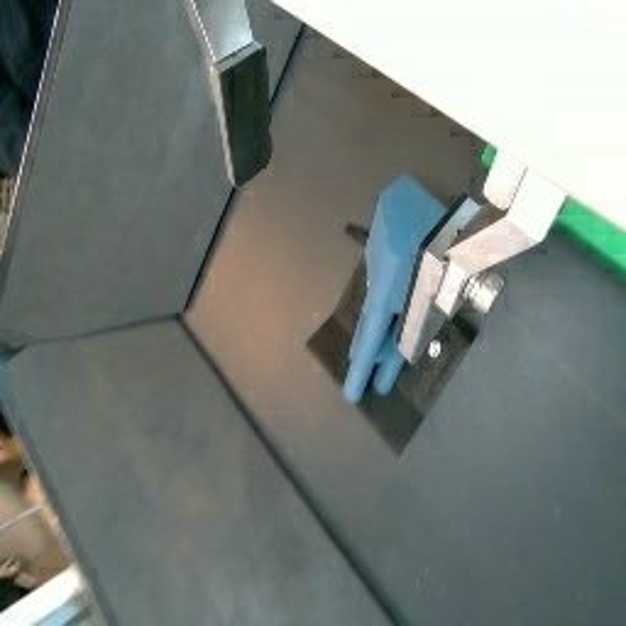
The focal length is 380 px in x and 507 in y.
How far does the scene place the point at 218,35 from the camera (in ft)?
0.438

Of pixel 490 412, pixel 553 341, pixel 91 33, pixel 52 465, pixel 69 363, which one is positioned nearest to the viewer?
pixel 553 341

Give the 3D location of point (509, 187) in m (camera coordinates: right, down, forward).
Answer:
(0.049, -0.023, 0.092)

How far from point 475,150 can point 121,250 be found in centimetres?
40.1

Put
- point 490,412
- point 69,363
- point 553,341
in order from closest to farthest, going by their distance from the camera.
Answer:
point 553,341 → point 490,412 → point 69,363

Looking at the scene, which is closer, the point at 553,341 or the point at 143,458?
the point at 553,341

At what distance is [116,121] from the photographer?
1.350 ft

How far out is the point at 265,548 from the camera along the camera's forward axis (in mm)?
405

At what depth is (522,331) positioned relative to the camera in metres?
0.324

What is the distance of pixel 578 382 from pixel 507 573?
0.142m

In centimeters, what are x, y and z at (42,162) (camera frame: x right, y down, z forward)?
(-29.0, -12.5, 41.7)

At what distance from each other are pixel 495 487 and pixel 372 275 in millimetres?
198

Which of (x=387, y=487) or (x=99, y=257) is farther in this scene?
(x=99, y=257)

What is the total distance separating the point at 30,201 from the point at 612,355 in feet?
1.910

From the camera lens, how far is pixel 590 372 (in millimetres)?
302

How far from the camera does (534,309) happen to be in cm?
31.9

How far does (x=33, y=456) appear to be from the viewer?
0.434 meters

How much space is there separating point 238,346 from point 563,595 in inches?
14.48

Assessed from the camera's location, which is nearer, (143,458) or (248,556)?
(248,556)

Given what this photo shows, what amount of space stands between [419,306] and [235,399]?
38.7 centimetres

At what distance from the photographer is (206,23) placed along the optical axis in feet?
0.422

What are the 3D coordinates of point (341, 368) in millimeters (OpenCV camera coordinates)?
(35, 40, 373)

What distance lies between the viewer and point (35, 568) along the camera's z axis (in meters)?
0.833
